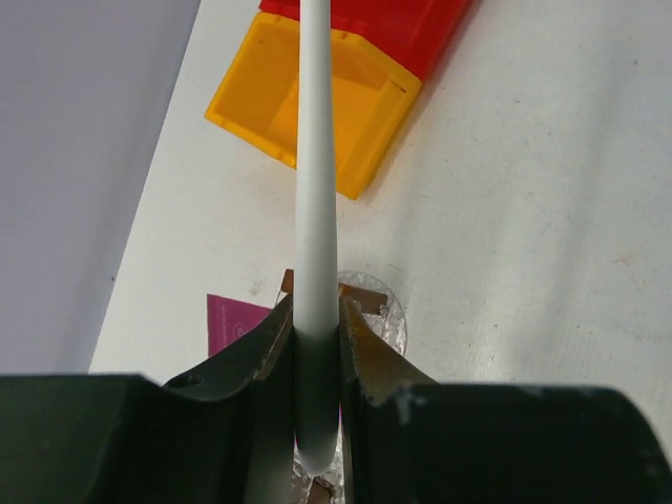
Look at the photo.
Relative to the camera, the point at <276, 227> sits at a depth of 45cm.
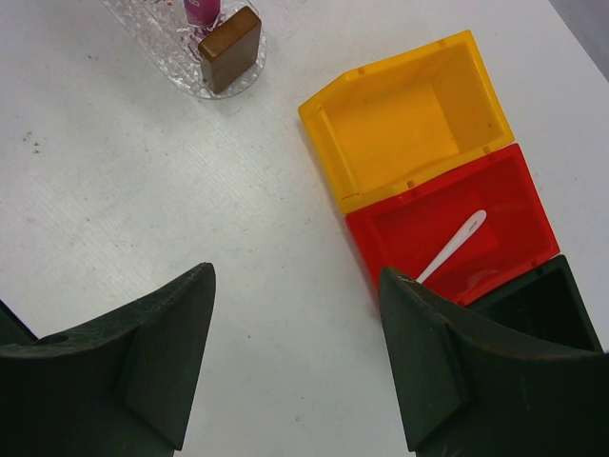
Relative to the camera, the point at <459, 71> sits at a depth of 38cm.
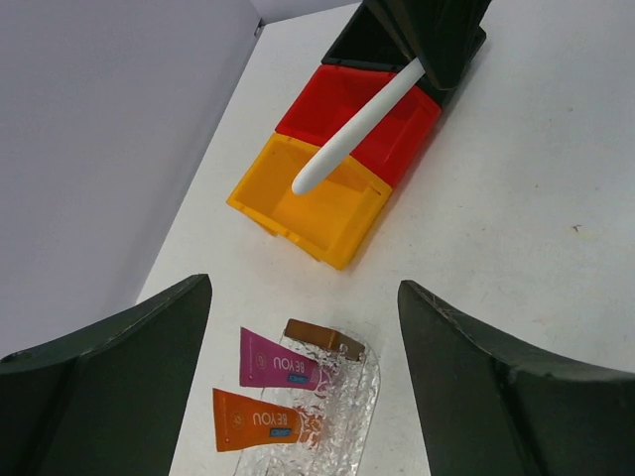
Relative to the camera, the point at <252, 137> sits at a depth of 68cm.
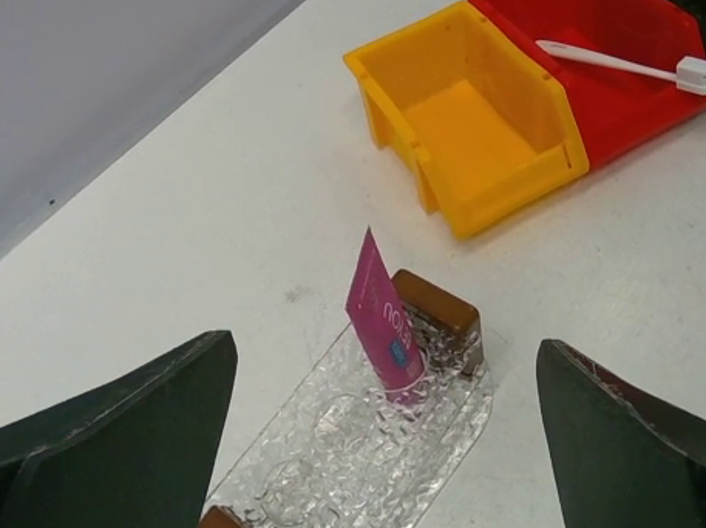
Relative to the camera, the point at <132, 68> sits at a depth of 63cm.
